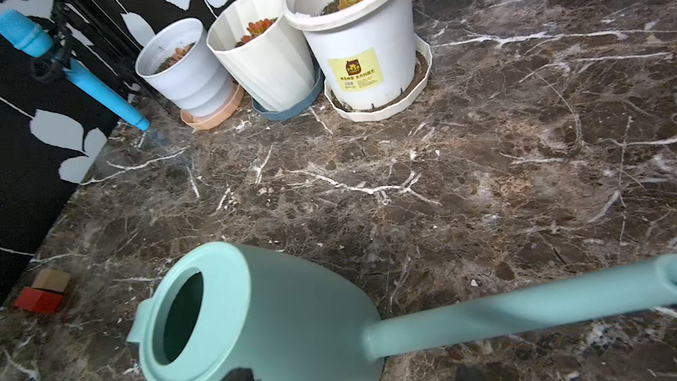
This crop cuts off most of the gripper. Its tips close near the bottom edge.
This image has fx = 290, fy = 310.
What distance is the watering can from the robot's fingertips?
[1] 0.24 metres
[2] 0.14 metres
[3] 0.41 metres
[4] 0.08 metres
4
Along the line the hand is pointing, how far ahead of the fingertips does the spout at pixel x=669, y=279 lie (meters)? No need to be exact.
0.01 metres
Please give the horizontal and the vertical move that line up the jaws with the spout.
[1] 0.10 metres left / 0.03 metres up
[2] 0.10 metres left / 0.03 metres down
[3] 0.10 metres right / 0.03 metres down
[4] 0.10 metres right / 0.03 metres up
4
